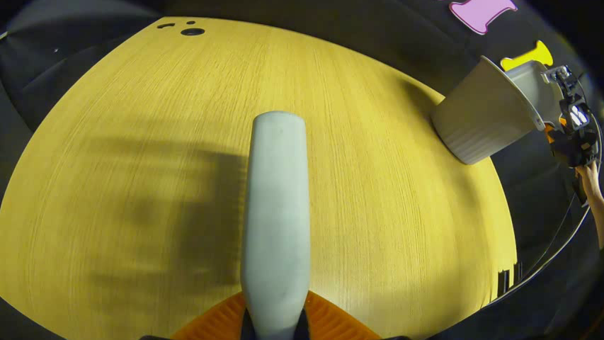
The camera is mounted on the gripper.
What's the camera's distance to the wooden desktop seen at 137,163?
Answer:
21.2 cm
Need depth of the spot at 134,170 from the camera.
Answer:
20.7 cm
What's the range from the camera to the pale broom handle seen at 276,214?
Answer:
11.3 cm
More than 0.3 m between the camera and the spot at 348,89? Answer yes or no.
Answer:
yes
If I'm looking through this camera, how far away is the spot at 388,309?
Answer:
22.3 cm
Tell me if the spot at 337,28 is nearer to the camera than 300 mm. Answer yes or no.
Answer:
no
